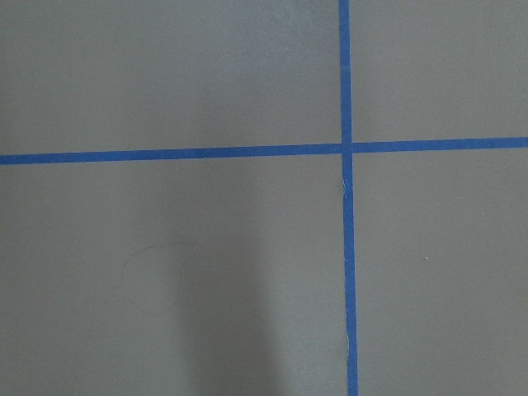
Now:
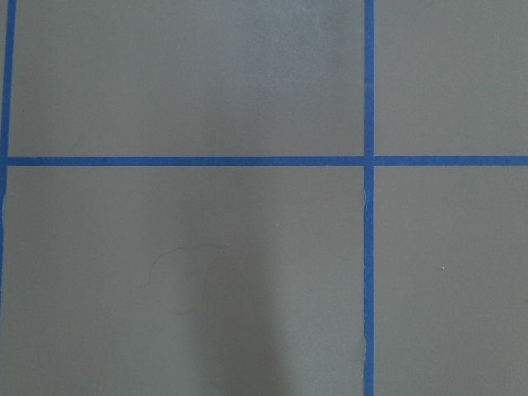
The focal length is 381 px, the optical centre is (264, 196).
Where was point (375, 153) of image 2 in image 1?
[353, 140]
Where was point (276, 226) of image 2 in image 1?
[252, 220]
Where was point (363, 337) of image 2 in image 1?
[346, 332]
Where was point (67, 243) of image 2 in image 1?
[33, 245]
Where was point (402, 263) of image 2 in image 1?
[384, 254]
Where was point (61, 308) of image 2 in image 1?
[30, 313]
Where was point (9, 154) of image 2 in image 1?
out of view
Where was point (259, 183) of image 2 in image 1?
[232, 175]
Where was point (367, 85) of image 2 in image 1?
[343, 68]
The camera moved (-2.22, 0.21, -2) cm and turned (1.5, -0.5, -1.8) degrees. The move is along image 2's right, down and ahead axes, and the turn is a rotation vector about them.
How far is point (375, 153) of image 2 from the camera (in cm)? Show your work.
In image 1: (353, 140)
Lens distortion: small
With the camera's turn undone = (353, 140) rotated by (-1.5, 0.5, 1.8) degrees = (358, 153)
Disparity in x = 358 − 375 = -17 px
Pixels from centre = 358 − 264 = 94 px
Depth = (focal length × move right − pixels from centre × move ahead) ÷ disparity = (381 × (-2.22) − 94 × (-2)) ÷ (-17) = (-845.82 − (-188)) ÷ (-17) = -657.82 ÷ (-17) = 38.7 cm
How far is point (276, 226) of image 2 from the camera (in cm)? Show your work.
In image 1: (252, 220)
Lens distortion: small
With the camera's turn undone = (252, 220) rotated by (-1.5, 0.5, 1.8) degrees = (254, 230)
Disparity in x = 254 − 276 = -22 px
Pixels from centre = 254 − 264 = -10 px
Depth = (focal length × move right − pixels from centre × move ahead) ÷ disparity = (381 × (-2.22) − (-10) × (-2)) ÷ (-22) = (-845.82 − 20) ÷ (-22) = -865.82 ÷ (-22) = 39.4 cm
